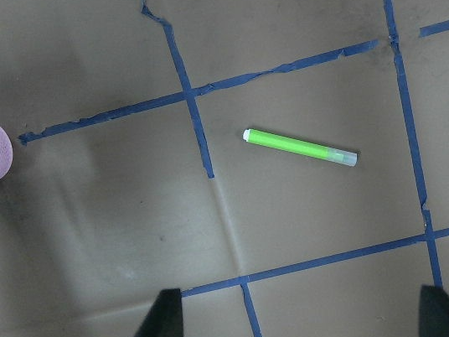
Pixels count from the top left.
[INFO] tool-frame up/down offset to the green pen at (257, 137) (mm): 52 up
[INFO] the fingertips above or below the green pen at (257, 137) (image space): below
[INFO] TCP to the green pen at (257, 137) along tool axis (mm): 287
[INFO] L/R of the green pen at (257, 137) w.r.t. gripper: left
